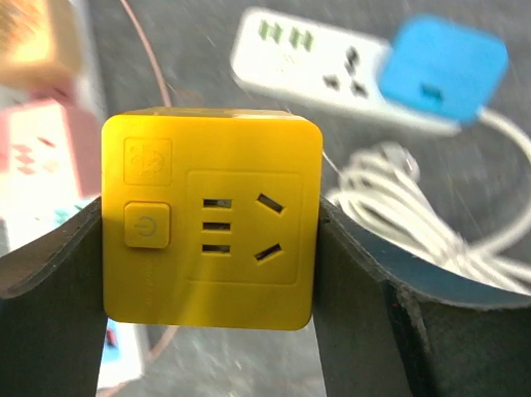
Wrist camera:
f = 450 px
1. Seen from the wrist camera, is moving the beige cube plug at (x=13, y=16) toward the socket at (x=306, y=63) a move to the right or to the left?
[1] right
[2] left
[1] right
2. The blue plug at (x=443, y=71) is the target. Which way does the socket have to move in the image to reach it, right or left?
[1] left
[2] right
[2] right
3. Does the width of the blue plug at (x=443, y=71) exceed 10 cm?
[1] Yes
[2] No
[2] No
